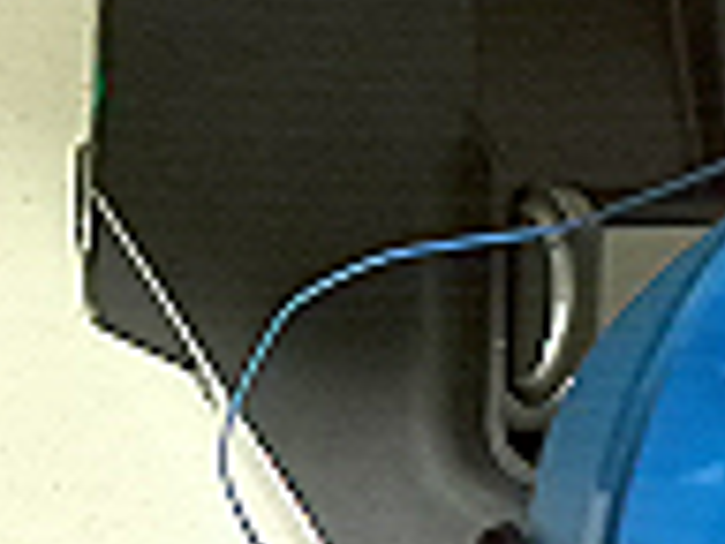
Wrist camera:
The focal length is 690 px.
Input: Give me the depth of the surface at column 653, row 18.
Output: 20 inches.
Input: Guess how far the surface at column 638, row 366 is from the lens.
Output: 5 inches.
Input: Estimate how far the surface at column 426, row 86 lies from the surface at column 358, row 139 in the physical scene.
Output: 2 inches.
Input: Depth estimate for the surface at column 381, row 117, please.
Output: 16 inches.
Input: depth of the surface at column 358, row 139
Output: 16 inches.
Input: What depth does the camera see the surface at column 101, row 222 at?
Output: 15 inches.
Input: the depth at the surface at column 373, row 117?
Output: 16 inches.
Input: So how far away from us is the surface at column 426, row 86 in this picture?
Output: 16 inches.
